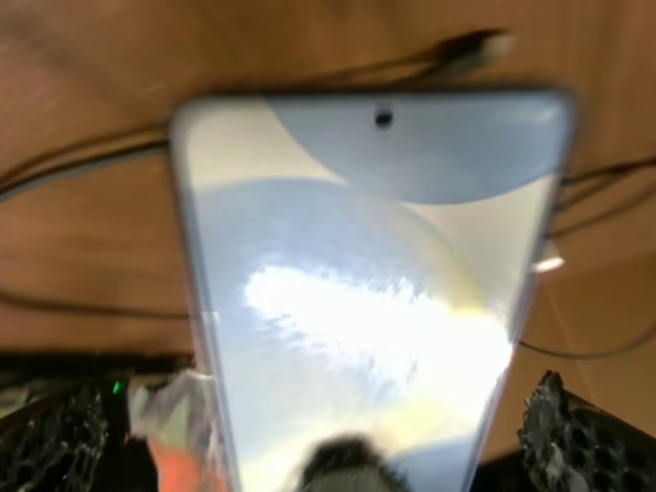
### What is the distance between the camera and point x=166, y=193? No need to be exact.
8 inches

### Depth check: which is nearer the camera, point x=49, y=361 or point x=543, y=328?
Point x=49, y=361

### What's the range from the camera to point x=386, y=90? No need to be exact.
7 inches

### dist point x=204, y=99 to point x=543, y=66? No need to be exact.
5 inches

